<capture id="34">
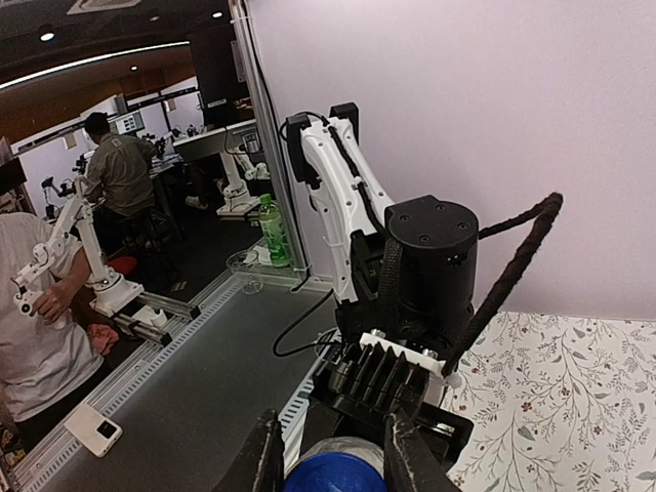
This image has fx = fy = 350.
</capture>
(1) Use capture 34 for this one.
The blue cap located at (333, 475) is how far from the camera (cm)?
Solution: 8.0
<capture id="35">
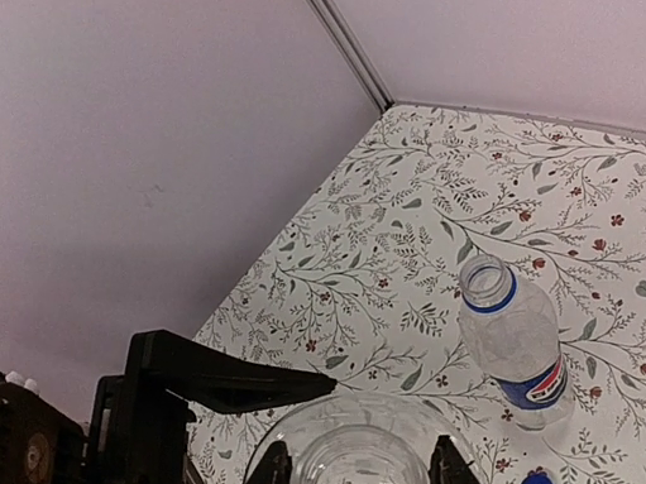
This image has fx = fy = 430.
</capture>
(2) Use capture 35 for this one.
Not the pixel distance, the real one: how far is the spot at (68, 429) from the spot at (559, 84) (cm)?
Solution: 64.4
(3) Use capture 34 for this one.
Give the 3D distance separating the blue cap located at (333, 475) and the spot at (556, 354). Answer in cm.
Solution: 61.1
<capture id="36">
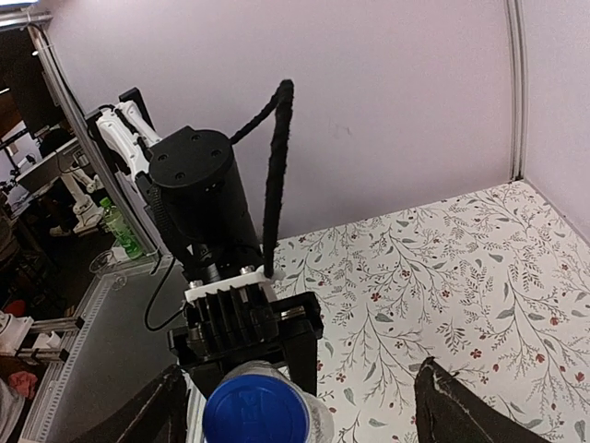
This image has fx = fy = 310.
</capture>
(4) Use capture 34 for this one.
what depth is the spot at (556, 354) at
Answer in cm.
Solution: 51.7
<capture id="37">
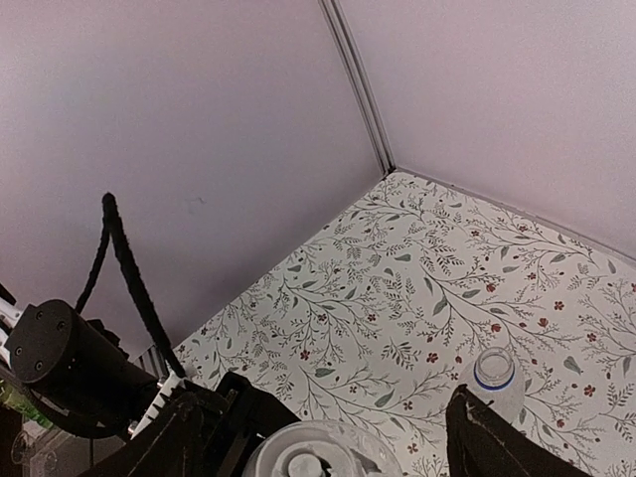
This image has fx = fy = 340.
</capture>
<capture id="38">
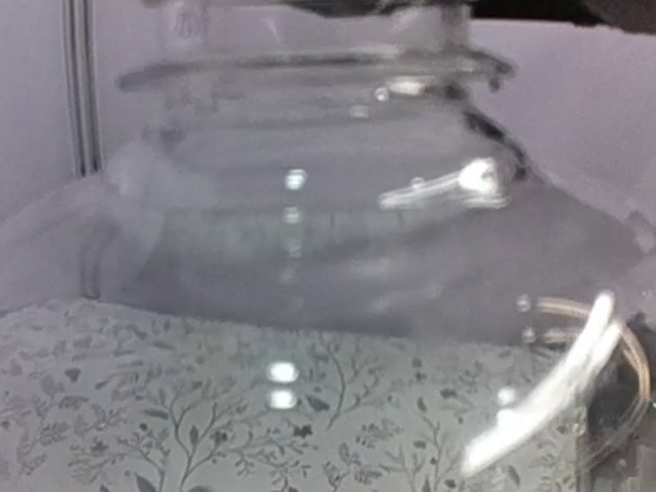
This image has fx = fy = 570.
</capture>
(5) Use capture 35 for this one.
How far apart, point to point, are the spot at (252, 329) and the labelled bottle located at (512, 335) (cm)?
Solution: 48.6
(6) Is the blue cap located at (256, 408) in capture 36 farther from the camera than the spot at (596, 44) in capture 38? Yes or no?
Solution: No.
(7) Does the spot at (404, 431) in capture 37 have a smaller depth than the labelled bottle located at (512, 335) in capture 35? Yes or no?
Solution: No.
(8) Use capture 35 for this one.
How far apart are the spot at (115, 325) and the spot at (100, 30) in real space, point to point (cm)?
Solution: 48.0
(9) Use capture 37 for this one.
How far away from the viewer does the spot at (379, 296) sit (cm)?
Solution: 57.1
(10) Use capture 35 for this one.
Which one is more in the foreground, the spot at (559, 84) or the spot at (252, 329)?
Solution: spot at (559, 84)
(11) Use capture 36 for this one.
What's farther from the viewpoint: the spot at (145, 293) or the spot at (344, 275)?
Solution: spot at (145, 293)
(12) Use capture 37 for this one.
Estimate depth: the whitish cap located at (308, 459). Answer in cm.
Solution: 8.4
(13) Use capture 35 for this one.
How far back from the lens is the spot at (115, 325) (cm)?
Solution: 68.3
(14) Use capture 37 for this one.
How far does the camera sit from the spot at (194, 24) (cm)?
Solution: 49.9
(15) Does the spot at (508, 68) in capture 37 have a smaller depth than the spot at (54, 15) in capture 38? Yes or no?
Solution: Yes.
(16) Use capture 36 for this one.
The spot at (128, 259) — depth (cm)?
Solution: 87.5
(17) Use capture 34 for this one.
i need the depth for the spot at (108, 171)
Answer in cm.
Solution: 233.2
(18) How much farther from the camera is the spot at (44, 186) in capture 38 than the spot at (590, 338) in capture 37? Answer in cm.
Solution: 40.2
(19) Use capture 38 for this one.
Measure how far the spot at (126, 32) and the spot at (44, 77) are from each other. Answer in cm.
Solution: 13.1
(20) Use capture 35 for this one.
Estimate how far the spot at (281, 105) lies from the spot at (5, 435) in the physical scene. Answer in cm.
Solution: 73.5
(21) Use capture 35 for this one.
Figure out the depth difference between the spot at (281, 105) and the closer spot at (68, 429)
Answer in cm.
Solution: 64.4
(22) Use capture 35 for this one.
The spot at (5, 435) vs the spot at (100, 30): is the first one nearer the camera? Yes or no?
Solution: Yes.
